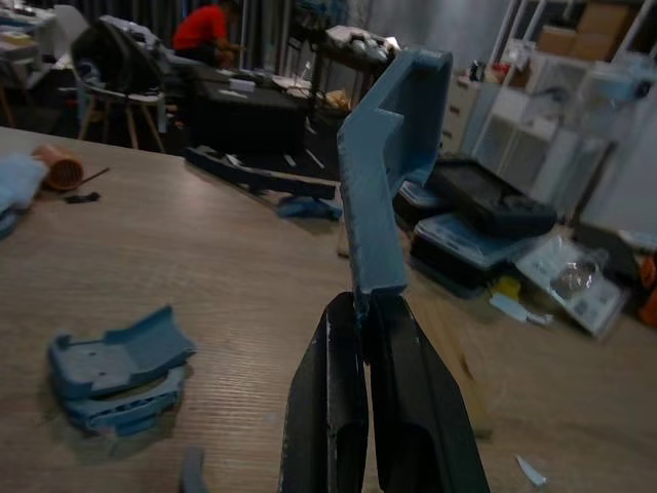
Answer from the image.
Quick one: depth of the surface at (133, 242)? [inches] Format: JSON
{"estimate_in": 15.7}
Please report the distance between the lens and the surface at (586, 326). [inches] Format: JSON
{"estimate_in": 16.1}
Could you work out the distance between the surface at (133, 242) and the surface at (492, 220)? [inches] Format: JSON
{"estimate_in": 14.1}
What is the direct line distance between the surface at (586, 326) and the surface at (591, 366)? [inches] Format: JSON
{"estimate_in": 2.1}
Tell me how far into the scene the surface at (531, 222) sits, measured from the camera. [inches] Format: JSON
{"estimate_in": 17.3}
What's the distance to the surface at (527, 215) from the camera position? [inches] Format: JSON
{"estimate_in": 17.3}
